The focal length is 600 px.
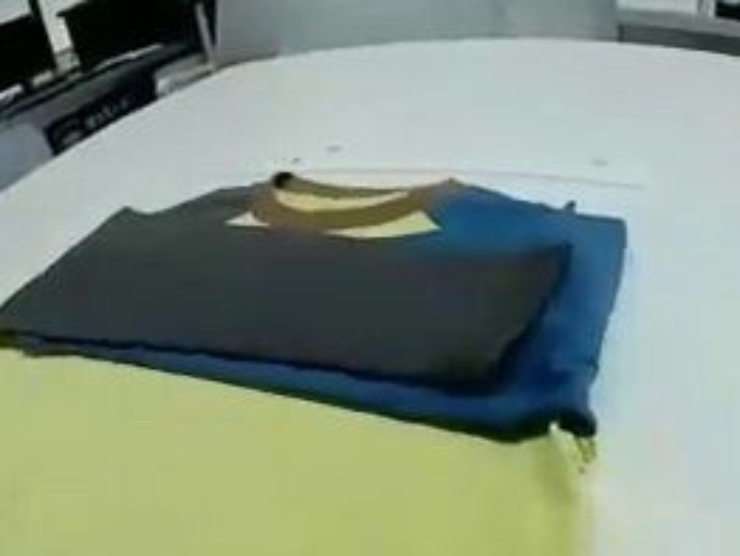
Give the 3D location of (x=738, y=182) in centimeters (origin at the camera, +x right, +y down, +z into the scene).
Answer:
(24.2, -7.7, 34.1)

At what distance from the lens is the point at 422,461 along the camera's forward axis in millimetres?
181

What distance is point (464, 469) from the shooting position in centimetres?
17.5

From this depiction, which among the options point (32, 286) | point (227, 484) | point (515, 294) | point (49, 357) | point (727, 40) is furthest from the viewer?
point (727, 40)

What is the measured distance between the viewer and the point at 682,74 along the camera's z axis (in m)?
0.625

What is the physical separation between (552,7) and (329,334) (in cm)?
250.1

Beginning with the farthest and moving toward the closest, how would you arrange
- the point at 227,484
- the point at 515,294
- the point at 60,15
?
the point at 60,15, the point at 515,294, the point at 227,484

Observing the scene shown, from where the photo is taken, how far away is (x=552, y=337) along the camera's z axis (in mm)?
213

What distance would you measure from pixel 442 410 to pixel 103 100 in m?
2.357

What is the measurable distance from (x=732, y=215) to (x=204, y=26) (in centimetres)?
256.3

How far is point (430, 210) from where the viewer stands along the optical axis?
329 millimetres

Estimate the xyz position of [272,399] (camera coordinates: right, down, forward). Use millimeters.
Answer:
(-37, 46, 220)

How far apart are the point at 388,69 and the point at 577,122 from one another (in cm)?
37.1

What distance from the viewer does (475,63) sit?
0.732 m

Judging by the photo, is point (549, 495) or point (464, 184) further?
point (464, 184)

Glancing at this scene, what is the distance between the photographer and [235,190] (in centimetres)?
42.7

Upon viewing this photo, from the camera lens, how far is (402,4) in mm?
1032

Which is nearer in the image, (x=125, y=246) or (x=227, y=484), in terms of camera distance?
(x=227, y=484)

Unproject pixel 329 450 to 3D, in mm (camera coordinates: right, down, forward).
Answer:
(-13, 57, 191)

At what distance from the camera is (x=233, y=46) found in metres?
2.290

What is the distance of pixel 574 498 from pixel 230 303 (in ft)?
0.584

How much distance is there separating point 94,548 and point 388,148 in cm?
36.4

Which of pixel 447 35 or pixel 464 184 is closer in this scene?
pixel 464 184
